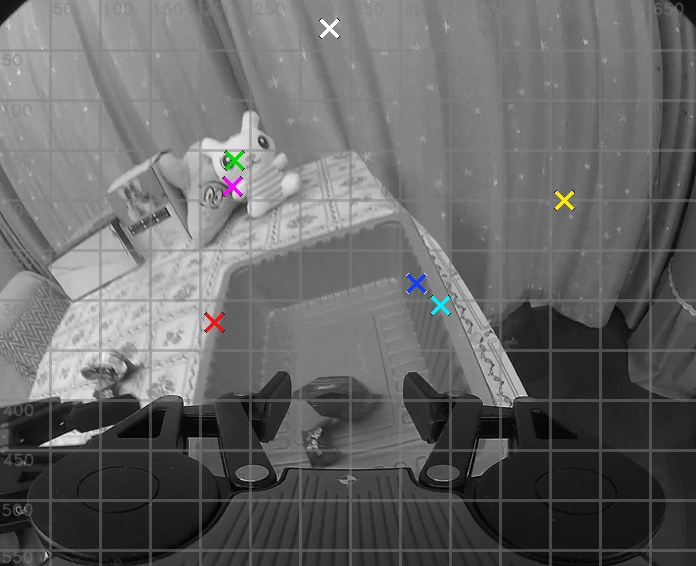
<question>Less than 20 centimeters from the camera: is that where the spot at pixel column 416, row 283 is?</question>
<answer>No</answer>
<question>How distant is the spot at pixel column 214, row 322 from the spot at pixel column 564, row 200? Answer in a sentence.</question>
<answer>The estimated distance from the spot at pixel column 214, row 322 to the spot at pixel column 564, row 200 is 98.1 centimeters.</answer>
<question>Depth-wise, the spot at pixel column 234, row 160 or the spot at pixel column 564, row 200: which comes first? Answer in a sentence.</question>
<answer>Comparing how far the spot at pixel column 234, row 160 and the spot at pixel column 564, row 200 are from the camera, the nearer is the spot at pixel column 234, row 160.</answer>
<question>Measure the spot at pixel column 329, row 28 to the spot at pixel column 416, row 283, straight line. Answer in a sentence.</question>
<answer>The distance of the spot at pixel column 329, row 28 from the spot at pixel column 416, row 283 is about 64.4 centimeters.</answer>
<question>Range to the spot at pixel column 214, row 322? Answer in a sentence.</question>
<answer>Along the camera's viewing axis, the spot at pixel column 214, row 322 is 29.9 centimeters out.</answer>
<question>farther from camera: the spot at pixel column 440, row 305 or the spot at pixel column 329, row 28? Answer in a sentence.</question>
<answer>Of the spot at pixel column 440, row 305 and the spot at pixel column 329, row 28, the camera is farther from the spot at pixel column 329, row 28.</answer>
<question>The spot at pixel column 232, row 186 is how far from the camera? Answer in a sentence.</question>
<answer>Seen from the camera, the spot at pixel column 232, row 186 lies at a depth of 57.7 centimeters.</answer>
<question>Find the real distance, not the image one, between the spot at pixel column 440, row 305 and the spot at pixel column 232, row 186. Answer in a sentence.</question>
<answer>The 3D distance between the spot at pixel column 440, row 305 and the spot at pixel column 232, row 186 comes to 50.0 centimeters.</answer>
